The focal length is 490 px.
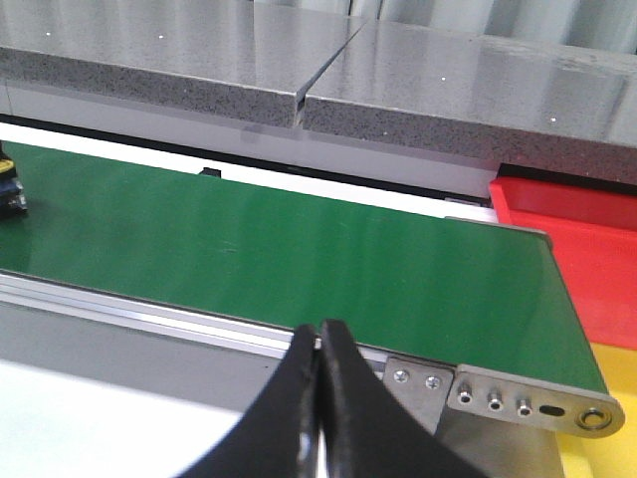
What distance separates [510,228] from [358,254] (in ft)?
0.41

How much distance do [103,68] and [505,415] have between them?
51.3 cm

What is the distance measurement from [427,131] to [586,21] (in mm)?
809

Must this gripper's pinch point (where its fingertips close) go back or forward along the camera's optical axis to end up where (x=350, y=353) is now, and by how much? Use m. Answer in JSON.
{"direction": "back", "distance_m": 0.018}

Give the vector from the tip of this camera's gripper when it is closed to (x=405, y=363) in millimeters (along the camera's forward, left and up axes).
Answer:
(130, -42, -36)

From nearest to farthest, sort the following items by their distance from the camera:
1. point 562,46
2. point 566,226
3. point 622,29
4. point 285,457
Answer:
point 285,457 < point 566,226 < point 562,46 < point 622,29

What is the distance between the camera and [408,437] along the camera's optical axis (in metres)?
0.07

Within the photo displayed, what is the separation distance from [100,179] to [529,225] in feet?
1.35

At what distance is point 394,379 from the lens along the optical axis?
251 mm

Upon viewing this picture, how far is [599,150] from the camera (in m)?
0.48

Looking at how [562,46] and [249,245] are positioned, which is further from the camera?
[562,46]

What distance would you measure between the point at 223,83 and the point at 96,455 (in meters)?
0.38

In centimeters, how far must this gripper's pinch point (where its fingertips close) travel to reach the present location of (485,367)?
15.6

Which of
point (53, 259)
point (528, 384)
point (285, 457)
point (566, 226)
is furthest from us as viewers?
point (566, 226)

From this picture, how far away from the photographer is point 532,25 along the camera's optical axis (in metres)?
1.09

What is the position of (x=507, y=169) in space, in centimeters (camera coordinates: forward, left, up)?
(51.9, -20.2, 6.1)

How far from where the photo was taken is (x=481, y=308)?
0.28m

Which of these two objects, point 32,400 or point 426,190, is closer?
point 32,400

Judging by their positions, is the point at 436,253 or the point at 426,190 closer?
the point at 436,253

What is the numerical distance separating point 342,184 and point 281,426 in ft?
1.62

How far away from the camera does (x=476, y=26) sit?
1078 mm

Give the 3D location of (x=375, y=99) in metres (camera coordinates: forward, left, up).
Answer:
(0.525, -0.065, 0.137)

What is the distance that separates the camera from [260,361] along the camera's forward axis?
266mm

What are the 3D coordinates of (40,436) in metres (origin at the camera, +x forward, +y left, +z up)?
(0.267, 0.149, -0.113)

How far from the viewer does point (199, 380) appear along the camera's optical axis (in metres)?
0.28

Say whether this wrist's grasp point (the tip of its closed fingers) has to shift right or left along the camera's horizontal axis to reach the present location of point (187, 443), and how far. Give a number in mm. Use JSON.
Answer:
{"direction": "left", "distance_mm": 73}

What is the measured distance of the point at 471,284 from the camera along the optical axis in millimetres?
303
